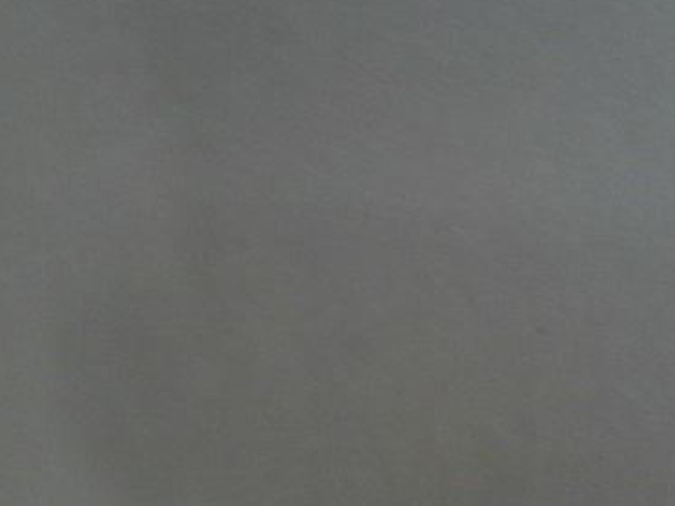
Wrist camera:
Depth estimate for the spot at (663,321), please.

18.5 centimeters

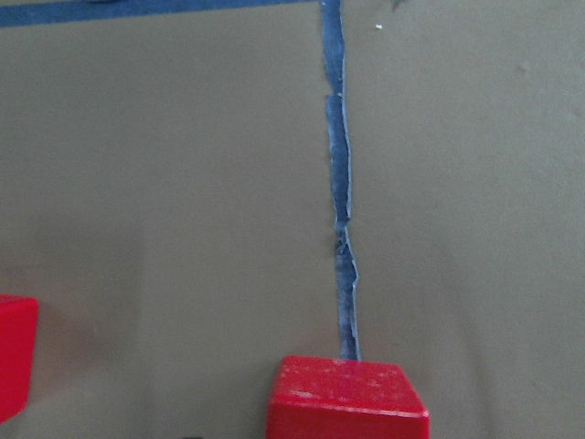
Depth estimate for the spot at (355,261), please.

18.2 centimeters

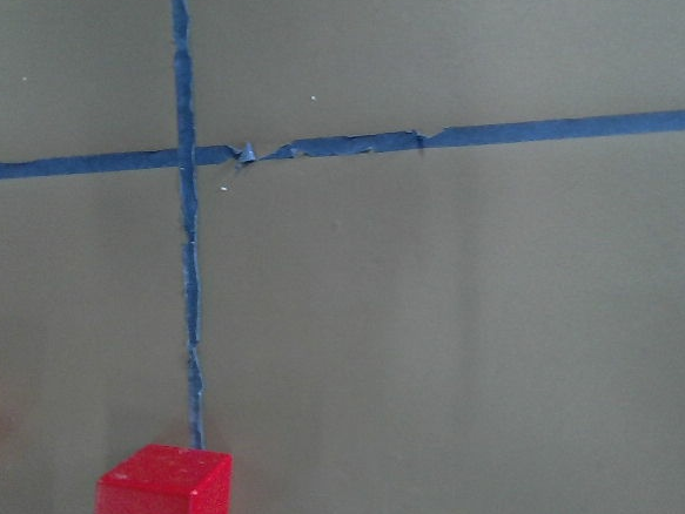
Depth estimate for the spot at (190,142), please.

30.5 centimeters

